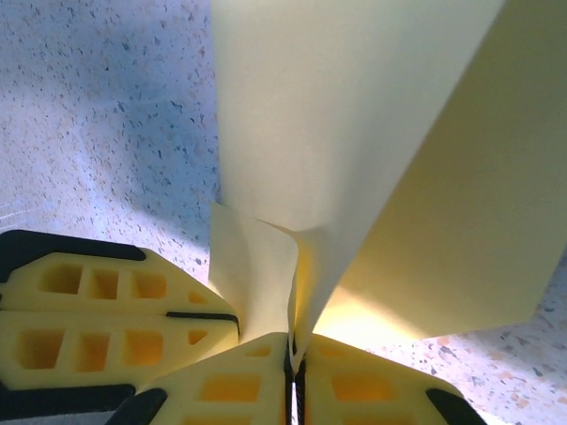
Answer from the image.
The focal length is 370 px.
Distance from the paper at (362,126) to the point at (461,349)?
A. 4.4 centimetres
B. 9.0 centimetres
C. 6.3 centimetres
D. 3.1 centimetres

C. 6.3 centimetres

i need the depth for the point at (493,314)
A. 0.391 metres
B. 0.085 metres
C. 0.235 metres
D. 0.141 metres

B. 0.085 metres

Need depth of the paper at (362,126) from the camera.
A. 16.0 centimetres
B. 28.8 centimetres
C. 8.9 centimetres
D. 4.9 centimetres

C. 8.9 centimetres

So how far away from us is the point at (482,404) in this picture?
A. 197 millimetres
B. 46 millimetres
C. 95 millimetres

C. 95 millimetres

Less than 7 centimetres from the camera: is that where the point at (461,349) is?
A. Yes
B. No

B. No

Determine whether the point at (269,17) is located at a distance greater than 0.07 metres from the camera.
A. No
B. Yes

B. Yes

